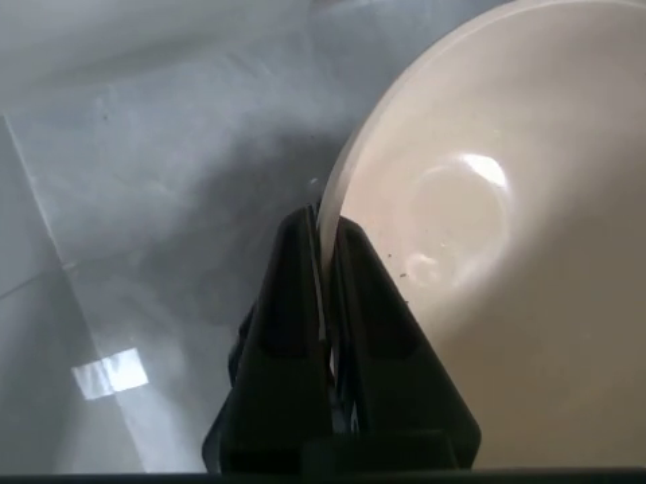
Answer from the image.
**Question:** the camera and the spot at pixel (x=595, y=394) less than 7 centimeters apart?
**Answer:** No

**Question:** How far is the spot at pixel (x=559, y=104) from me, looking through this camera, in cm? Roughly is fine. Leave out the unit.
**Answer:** 15

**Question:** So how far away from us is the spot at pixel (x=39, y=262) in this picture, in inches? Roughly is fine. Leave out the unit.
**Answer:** 23

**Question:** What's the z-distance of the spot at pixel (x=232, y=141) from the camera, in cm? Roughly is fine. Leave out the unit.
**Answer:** 63

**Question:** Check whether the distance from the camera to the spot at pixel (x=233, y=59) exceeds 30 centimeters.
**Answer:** Yes

